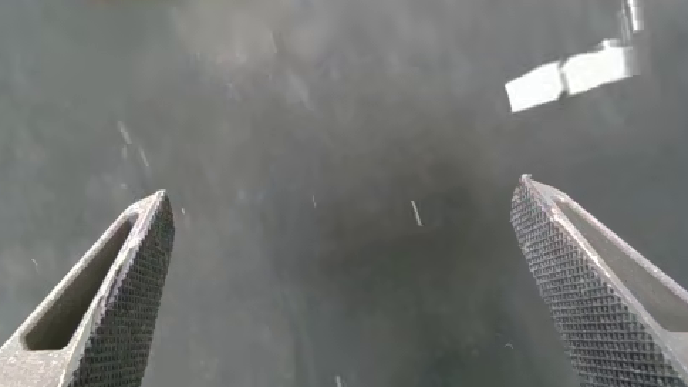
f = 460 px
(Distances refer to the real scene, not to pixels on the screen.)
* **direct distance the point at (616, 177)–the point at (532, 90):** 8.0 centimetres
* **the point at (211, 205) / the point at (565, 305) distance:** 23.8 centimetres
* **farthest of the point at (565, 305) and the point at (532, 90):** the point at (532, 90)
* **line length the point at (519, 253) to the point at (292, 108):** 17.8 centimetres
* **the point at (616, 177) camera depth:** 31.0 centimetres
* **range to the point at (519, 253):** 28.7 centimetres
